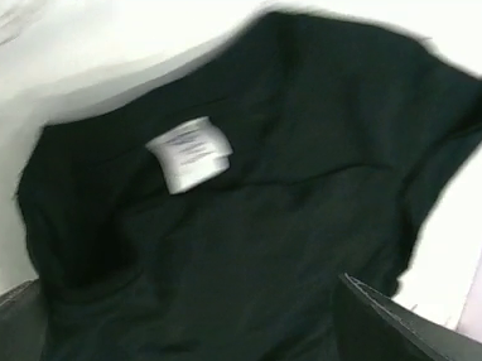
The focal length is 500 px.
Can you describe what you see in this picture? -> A crumpled dark piece of fabric with a small white tag on it lies on a white surface, with dark gripper fingers at the lower corners.
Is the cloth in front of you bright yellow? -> No, it's very dark, nearly black.
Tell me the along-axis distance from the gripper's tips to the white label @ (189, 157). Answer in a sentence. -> Measured along the approach axis, the fingertips are short of the white label @ (189, 157) by 107 mm.
